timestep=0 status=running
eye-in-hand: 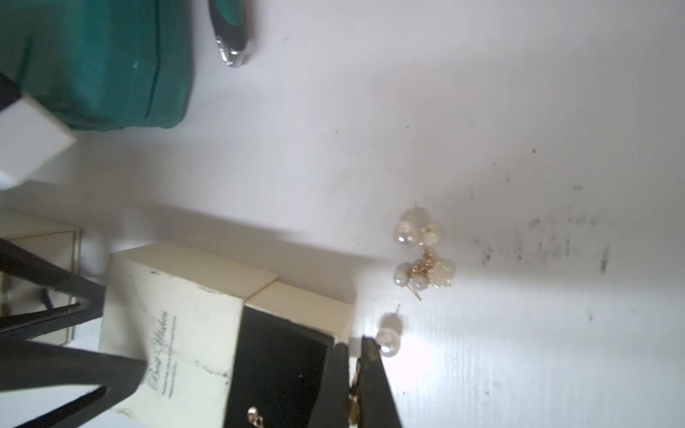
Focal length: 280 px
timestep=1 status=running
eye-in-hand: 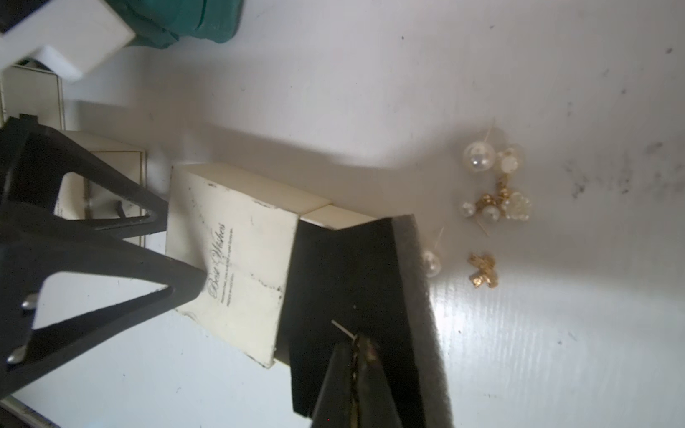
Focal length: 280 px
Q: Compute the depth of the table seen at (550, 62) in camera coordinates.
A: About 10.9 centimetres.
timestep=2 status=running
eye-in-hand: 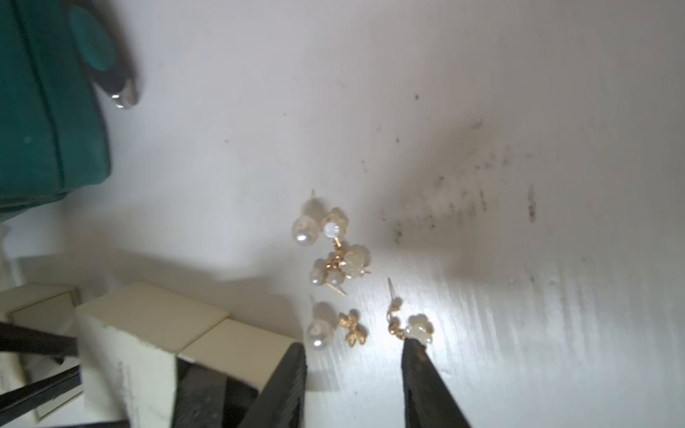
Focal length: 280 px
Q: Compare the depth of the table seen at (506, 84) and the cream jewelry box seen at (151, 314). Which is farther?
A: The cream jewelry box.
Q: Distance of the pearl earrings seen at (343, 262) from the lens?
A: About 12.7 centimetres.
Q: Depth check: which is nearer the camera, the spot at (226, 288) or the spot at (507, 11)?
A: The spot at (507, 11).
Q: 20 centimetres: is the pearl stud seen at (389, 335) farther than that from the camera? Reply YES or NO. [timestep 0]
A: NO.
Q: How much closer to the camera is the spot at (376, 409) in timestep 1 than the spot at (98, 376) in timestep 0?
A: 5.6 centimetres.
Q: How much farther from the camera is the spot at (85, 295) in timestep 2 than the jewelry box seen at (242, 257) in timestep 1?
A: 7.8 centimetres.
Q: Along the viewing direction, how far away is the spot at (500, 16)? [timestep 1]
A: About 11.2 centimetres.
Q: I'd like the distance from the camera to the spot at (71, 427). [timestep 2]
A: About 14.2 centimetres.
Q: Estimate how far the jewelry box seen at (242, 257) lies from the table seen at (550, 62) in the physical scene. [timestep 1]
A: About 15.5 centimetres.
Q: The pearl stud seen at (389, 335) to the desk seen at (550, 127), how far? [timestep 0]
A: About 12.3 centimetres.
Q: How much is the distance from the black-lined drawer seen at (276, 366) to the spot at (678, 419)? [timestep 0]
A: About 18.2 centimetres.
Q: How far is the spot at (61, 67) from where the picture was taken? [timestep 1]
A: About 10.3 centimetres.
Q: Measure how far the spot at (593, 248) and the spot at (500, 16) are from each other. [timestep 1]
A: About 9.7 centimetres.
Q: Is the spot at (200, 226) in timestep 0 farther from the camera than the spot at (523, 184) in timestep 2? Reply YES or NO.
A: YES.
